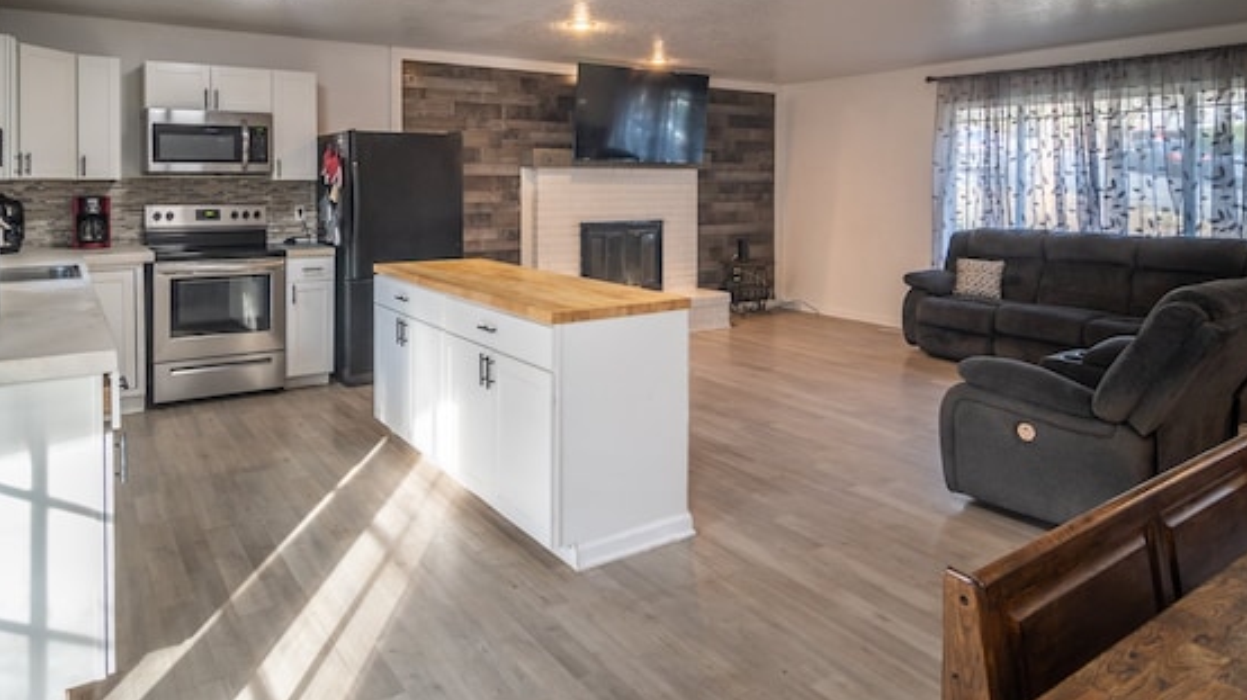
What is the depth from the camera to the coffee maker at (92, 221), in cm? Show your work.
Edge pixels: (92, 194), (92, 248)
Physical size across the view ≈ 33.2 cm
Size in the image = 248 - 194 = 54 px
Focal length ≈ 810 px
Depth = focal length · physical size / size in the image = 810 · 33.2 / 54 = 498.0 cm
